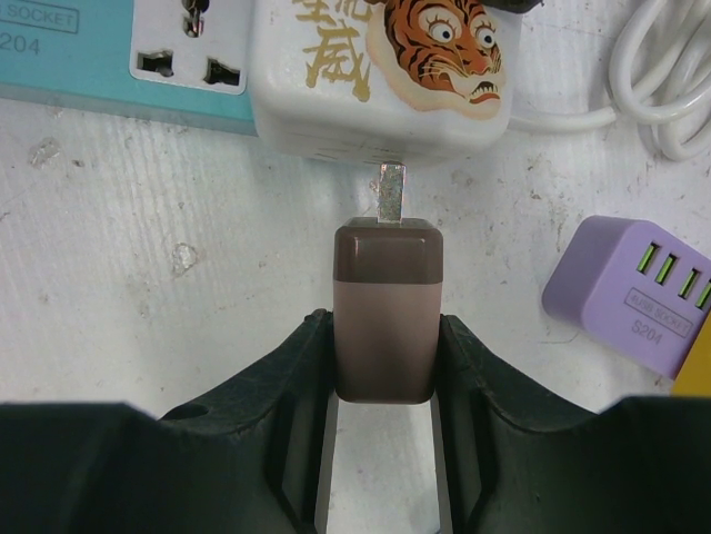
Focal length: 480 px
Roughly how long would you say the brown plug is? ~6.0 cm
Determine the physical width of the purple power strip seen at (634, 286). ~5.9 cm
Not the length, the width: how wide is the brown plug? ~2.6 cm
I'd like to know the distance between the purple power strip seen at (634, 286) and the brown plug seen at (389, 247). ~11.6 cm
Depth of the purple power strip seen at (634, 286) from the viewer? ~18.2 cm
